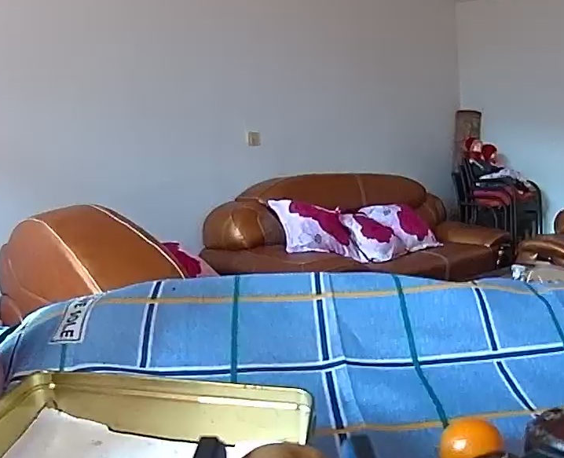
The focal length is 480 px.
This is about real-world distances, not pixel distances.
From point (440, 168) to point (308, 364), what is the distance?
4.314 metres

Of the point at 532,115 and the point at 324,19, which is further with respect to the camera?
the point at 532,115

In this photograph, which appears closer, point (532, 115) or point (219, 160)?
point (219, 160)

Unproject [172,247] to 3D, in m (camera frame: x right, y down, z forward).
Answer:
(-0.495, 0.077, 2.145)

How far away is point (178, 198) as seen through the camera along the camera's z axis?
273.6 cm

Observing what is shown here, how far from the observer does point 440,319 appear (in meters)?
0.413

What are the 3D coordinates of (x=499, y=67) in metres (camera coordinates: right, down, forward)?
(2.058, -1.653, 4.162)

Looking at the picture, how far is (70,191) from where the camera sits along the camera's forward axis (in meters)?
2.326

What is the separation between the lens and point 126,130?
2.501m

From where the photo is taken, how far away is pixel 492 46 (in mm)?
4188

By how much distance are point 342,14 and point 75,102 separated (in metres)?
2.124

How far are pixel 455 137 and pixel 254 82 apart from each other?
7.926 ft

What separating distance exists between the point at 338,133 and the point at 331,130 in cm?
6.7

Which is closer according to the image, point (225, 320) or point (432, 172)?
point (225, 320)

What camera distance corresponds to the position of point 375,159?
3767 mm

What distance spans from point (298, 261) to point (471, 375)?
6.421ft

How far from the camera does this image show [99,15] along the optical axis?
7.577 feet

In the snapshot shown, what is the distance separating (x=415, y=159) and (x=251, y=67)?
1807 mm

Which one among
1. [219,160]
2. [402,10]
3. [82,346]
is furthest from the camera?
[402,10]

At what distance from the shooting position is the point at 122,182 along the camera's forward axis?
2513 mm

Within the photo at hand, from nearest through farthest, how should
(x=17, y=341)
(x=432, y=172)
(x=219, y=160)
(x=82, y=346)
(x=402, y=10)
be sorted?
(x=82, y=346) → (x=17, y=341) → (x=219, y=160) → (x=402, y=10) → (x=432, y=172)

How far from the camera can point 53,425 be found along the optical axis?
0.921 ft

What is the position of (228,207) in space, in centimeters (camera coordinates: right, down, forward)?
(-30.6, -13.1, 278.9)
